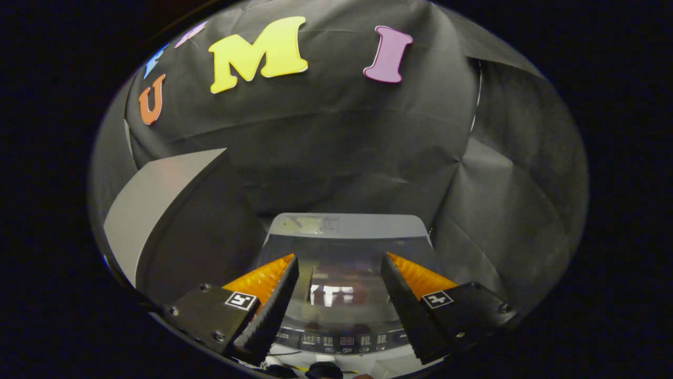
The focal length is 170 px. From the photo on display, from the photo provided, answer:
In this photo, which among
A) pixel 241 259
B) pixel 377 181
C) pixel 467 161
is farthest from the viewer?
pixel 377 181

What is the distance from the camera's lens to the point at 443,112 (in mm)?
471

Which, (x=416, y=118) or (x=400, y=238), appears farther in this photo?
(x=416, y=118)

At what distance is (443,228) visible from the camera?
2.131ft

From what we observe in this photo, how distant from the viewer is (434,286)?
0.268 ft

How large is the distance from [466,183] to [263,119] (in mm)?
808

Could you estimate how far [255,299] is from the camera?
0.064 m

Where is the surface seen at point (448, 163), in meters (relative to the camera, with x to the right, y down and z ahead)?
(0.430, -0.130, 0.571)

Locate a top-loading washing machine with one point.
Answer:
[344,225]

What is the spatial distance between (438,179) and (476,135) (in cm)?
28.4

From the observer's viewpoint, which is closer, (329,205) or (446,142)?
(446,142)

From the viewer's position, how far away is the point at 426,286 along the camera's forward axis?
8.4 centimetres

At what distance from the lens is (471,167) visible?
0.500 metres

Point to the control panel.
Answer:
(344,341)

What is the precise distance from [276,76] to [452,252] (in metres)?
1.011

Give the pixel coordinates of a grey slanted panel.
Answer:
(152, 205)

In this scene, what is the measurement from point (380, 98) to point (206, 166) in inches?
22.51

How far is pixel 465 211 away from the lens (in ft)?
1.760

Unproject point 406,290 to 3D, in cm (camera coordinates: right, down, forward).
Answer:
(4.2, 7.2, 8.4)

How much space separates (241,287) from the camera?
7.9cm
